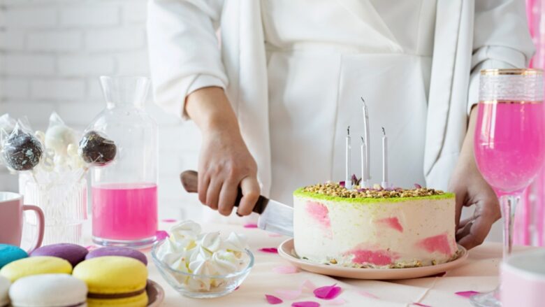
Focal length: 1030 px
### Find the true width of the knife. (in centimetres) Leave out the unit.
4.1

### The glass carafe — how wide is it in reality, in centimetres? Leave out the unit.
8.4

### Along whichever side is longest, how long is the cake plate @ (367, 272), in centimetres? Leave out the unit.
20.4

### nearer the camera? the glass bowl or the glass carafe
glass bowl

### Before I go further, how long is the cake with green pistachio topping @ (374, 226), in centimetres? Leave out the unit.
18.6

